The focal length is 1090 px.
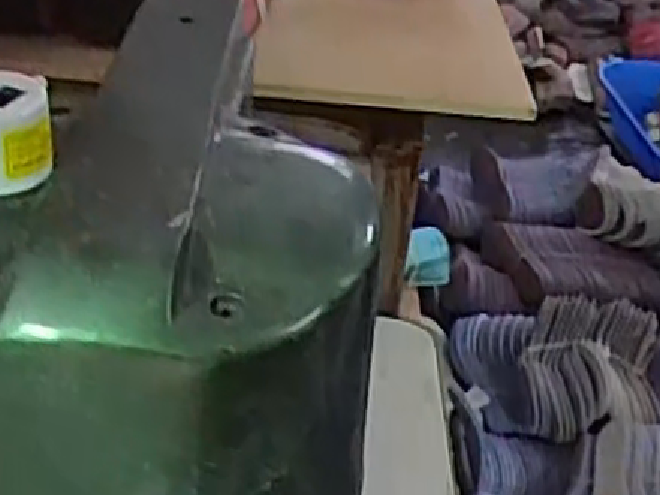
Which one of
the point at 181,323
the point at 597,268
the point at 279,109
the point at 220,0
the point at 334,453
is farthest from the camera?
the point at 597,268

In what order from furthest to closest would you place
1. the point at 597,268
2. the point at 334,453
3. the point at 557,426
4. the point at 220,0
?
the point at 597,268 → the point at 557,426 → the point at 220,0 → the point at 334,453

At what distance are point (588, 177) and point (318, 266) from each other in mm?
1813

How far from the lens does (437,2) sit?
3.474 feet

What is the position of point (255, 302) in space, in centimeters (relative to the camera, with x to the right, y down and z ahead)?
(-2.6, 2.0, 38.7)

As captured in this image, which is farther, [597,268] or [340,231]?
[597,268]

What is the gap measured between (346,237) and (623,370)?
4.000 ft

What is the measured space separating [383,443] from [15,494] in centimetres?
49.4

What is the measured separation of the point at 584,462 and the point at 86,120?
121.2 centimetres

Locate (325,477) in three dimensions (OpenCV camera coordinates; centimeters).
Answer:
(-0.2, 9.4, 44.5)

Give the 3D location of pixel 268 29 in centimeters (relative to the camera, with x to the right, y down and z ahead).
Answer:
(-5.3, -18.7, 94.5)

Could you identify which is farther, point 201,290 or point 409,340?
point 409,340

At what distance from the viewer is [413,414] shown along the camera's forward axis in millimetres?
870

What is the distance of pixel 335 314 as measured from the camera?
0.40 m

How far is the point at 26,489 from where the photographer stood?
15.61 inches

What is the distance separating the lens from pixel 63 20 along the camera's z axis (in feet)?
2.87

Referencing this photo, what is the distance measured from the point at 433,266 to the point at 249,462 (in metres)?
1.00

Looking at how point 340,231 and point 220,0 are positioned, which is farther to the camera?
point 220,0

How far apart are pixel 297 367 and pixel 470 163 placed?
1834mm

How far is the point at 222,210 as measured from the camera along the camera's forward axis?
0.41 m

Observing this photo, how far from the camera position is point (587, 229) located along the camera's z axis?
2.04 metres

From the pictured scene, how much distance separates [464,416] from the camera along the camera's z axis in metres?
1.59

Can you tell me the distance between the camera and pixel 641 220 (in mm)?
2062
